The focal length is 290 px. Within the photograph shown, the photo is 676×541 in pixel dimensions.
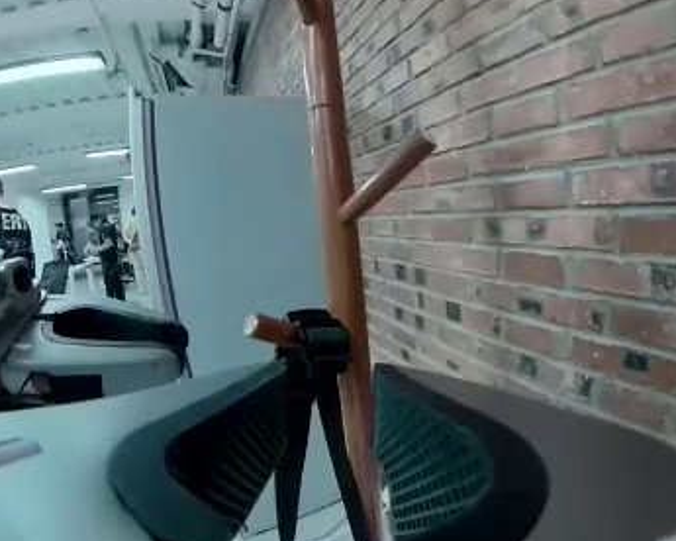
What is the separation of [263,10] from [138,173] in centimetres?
157.9

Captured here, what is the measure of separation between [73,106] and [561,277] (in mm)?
4747

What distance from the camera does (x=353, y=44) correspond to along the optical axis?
686mm

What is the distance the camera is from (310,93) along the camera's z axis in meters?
0.212

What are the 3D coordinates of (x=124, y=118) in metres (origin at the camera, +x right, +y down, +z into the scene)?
(-3.053, -2.066, 3.297)

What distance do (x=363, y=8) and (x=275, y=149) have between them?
46.0 centimetres

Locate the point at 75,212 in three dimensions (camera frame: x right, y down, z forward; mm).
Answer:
(-4746, -901, 4227)

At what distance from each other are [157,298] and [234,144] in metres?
0.452

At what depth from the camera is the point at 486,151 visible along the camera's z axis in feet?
1.426

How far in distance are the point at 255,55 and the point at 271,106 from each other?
145.2cm

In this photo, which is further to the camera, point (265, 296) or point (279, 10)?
point (279, 10)

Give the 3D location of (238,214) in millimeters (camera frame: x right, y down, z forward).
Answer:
(-264, -144, 744)

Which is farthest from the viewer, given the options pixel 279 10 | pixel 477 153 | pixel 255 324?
pixel 279 10

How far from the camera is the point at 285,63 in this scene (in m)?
1.197

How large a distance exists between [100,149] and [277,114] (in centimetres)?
518.3

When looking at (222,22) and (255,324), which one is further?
(222,22)

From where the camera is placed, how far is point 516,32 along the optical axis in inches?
12.29

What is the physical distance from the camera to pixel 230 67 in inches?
85.11

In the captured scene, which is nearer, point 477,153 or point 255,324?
point 255,324

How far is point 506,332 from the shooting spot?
48.2cm

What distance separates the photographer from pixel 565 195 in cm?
33.8

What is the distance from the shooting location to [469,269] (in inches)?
21.04

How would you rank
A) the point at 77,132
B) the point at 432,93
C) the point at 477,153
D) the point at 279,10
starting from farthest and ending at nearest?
the point at 77,132, the point at 279,10, the point at 432,93, the point at 477,153
